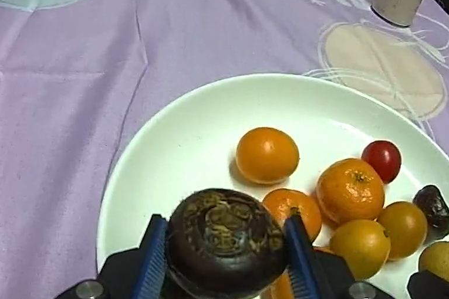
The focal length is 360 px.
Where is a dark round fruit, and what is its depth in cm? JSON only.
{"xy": [225, 250], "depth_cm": 10.2}
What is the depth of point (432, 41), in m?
0.436
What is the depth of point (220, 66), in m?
0.315
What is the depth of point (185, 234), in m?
0.107
